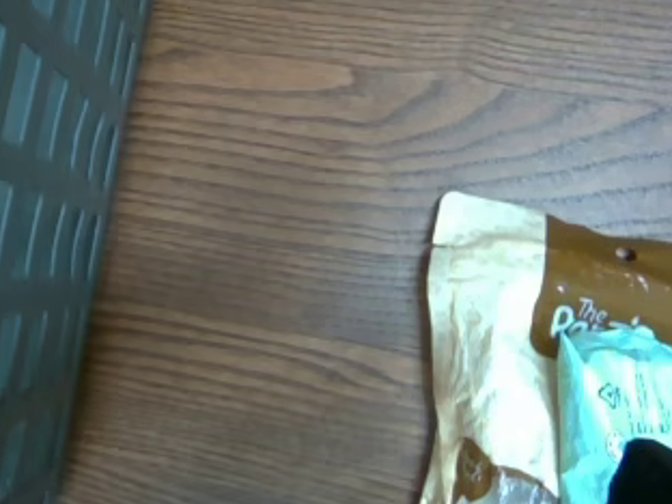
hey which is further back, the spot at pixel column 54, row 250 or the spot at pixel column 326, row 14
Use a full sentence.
Checking the spot at pixel column 54, row 250 against the spot at pixel column 326, row 14, the farther from the camera turns out to be the spot at pixel column 326, row 14.
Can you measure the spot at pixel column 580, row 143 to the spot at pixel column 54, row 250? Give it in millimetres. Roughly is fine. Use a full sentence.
The direct distance between the spot at pixel column 580, row 143 and the spot at pixel column 54, row 250 works out to 221mm.
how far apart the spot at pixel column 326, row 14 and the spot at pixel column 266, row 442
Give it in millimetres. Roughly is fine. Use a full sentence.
The 3D distance between the spot at pixel column 326, row 14 and the spot at pixel column 266, row 442 comes to 195mm.
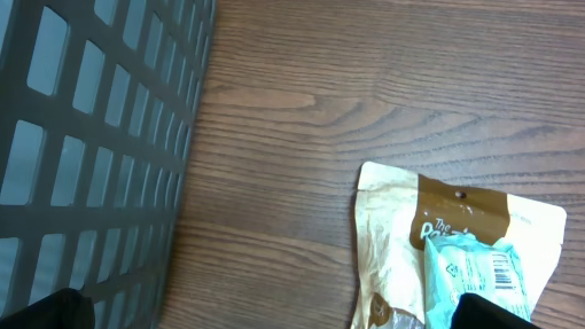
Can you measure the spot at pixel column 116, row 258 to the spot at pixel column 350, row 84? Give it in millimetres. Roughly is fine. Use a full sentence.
The direct distance between the spot at pixel column 116, row 258 and the spot at pixel column 350, row 84 works out to 227mm.
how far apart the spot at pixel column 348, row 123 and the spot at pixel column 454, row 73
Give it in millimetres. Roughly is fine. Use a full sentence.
The 3D distance between the spot at pixel column 348, row 123 and the spot at pixel column 454, row 73 comes to 94mm.
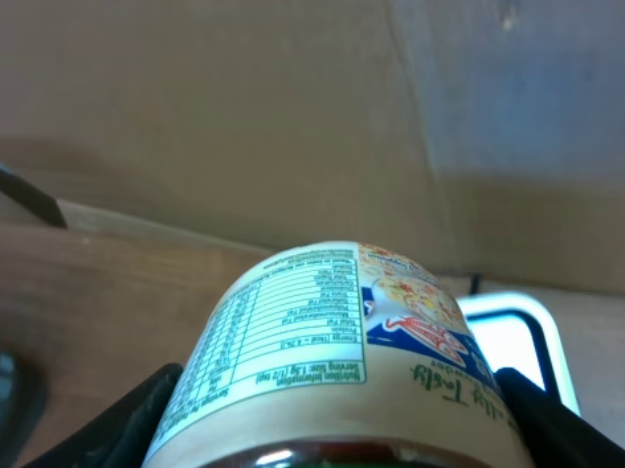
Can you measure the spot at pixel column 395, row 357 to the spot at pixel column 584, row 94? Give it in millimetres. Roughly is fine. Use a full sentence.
The direct distance between the spot at pixel column 395, row 357 and the spot at pixel column 584, row 94 works out to 162mm.
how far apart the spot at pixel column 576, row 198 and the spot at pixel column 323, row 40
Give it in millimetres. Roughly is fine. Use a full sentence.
The 3D distance between the spot at pixel column 576, row 198 and the spot at pixel column 323, row 40 comes to 158mm.
